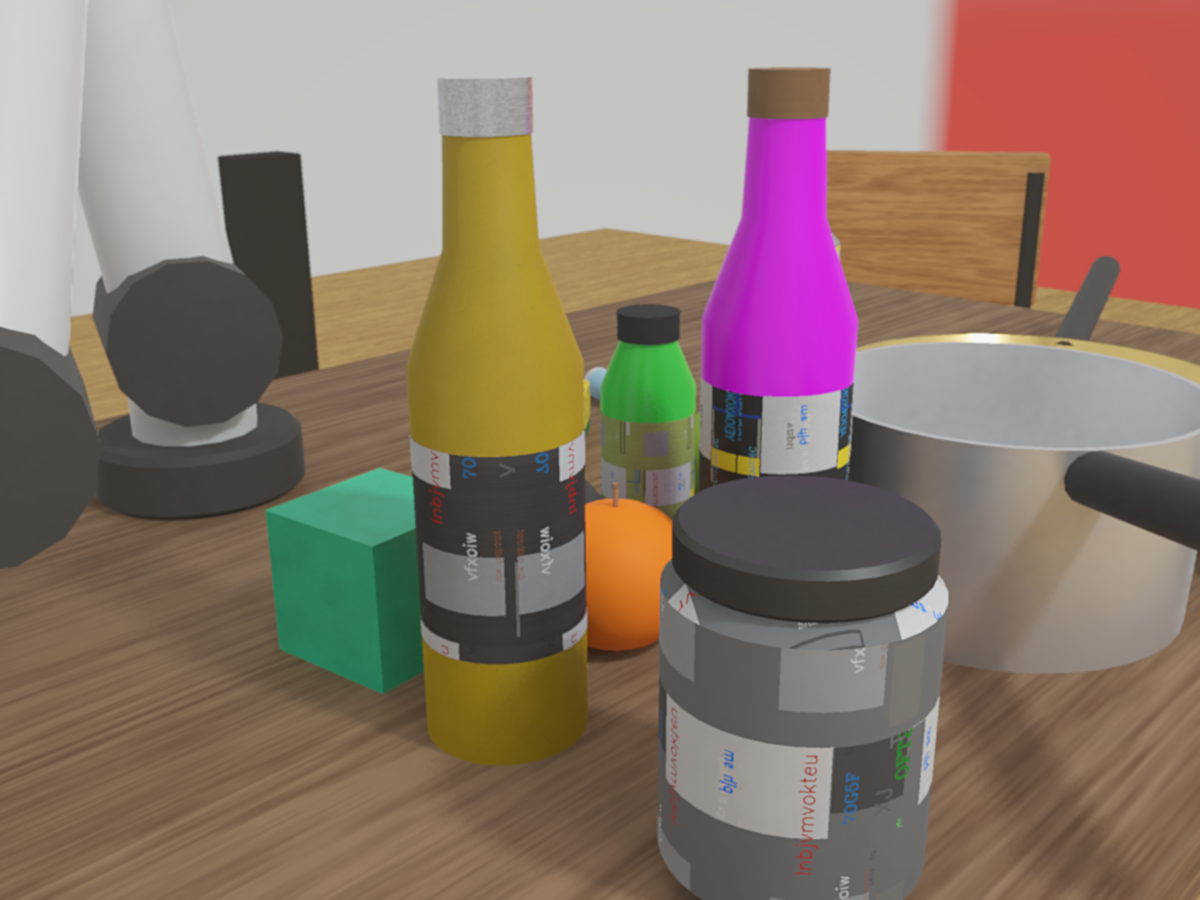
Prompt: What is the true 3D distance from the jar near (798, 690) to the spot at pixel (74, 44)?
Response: Taking depth into account, the jar near (798, 690) and the spot at pixel (74, 44) are 16.2 inches apart.

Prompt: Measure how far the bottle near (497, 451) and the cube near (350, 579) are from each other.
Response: The bottle near (497, 451) and the cube near (350, 579) sit about 4.4 inches from each other.

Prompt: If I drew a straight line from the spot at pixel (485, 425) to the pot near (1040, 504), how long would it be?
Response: The estimated distance from the pot near (1040, 504) to the spot at pixel (485, 425) is 8.6 inches.

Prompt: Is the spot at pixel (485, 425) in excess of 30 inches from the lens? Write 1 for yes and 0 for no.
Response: 0

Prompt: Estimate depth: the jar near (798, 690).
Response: The distance between the lens and the jar near (798, 690) is 12.6 inches.

